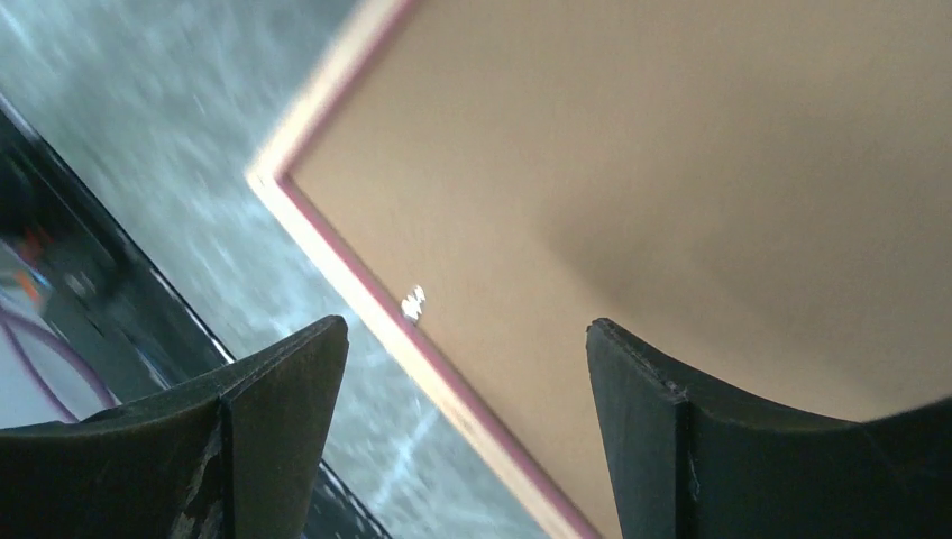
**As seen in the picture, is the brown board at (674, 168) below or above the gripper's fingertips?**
above

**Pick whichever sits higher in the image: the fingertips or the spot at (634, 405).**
the fingertips

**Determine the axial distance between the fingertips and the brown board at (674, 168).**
0.084m

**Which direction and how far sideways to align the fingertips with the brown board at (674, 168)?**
right by 0.086m

